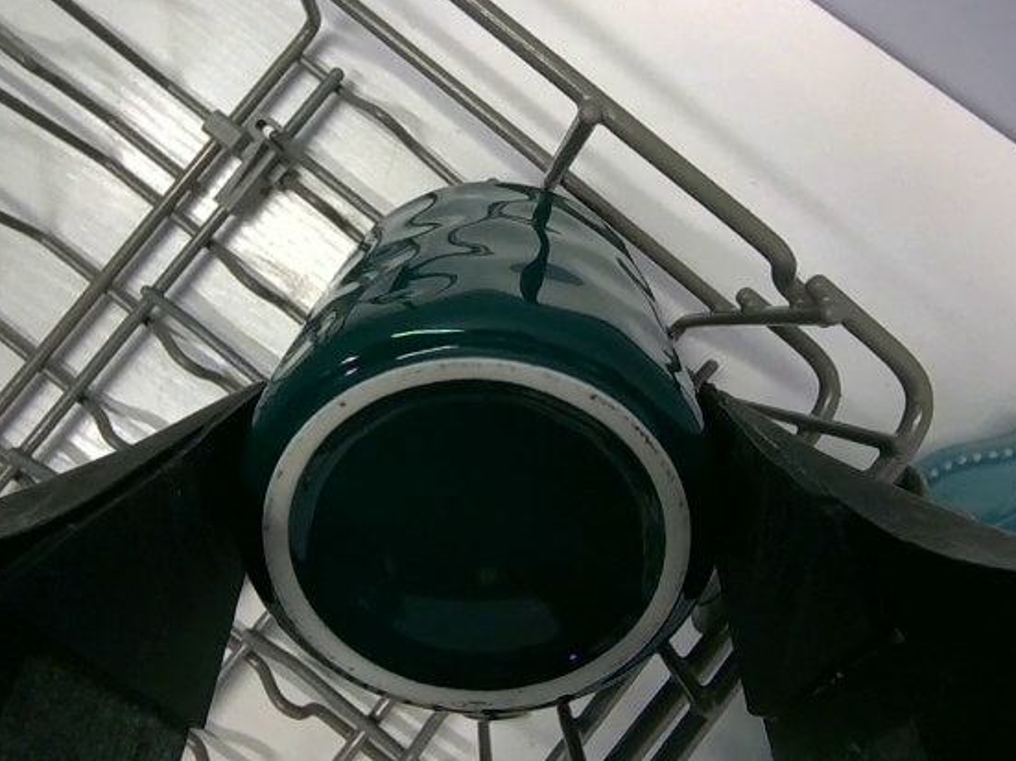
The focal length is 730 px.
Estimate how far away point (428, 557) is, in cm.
10.9
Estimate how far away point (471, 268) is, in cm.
11.9
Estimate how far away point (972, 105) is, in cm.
23.2
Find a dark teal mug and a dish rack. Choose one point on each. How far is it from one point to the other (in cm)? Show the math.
Dark teal mug: at (476, 465), depth ≈ 10.5 cm
Dish rack: at (255, 166), depth ≈ 21.1 cm
Gap in the image plane ≈ 9.5 cm
Depth gap = 21.1 - 10.5 = 10.6 cm
Total distance = √(gap in the image plane² + depth gap²) = √(9.5² + 10.6²) = 14.2 cm
